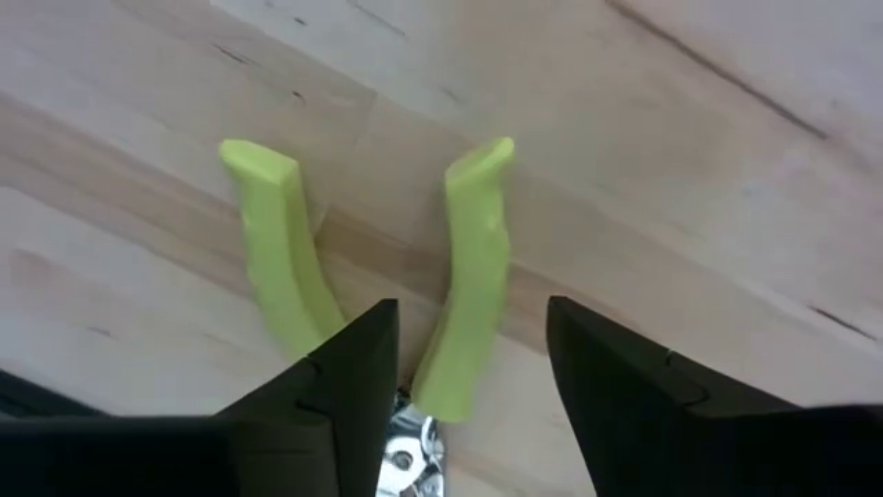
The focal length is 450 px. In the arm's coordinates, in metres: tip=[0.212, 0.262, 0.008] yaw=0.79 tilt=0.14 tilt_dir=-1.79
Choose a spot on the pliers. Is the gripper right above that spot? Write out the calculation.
Pliers: pixel (476, 276)
Spot straight below the gripper: (482, 320)
Offset right in the image ≈ -0.002 m
Offset up in the image ≈ 0.013 m
Image right, in the arm's axes = (cos(yaw), sin(yaw)) = (cos(0.79), sin(0.79)) = (0.704, 0.710)
Image up, in the arm's axes = (-sin(yaw), cos(yaw)) = (-0.710, 0.704)
Move = offset right · image right + offset up · image up = -0.002 · (0.704, 0.710) + 0.013 · (-0.710, 0.704) = (-0.011, 0.008) m
Goal = tip + move = (0.212, 0.262) + (-0.011, 0.008) = (0.201, 0.270) m
Length of the move = √((-0.011)² + 0.008²) = 0.014 m
Lined up (within 0.02 m)? 0.014 < 0.02, so yes
